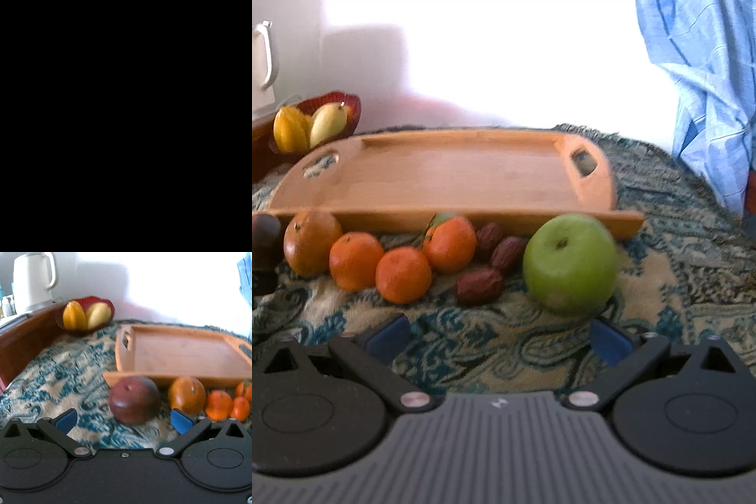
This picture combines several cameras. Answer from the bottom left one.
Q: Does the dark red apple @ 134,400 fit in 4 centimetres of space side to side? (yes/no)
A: No
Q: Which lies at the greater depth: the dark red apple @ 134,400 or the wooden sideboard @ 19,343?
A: The wooden sideboard
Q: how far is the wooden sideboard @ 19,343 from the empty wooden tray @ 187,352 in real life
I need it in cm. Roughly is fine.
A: 46 centimetres
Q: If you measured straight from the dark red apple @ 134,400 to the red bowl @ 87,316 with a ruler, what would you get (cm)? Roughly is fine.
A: 38 centimetres
